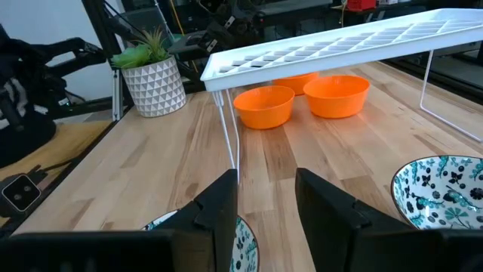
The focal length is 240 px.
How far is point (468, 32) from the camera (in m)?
0.25
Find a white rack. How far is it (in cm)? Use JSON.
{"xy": [389, 44], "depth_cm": 24.4}
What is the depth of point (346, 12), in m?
2.31
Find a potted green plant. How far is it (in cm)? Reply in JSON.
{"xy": [146, 64], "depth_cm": 59.1}
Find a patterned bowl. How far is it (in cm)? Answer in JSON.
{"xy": [436, 191], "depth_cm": 23.4}
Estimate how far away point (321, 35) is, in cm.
36.1
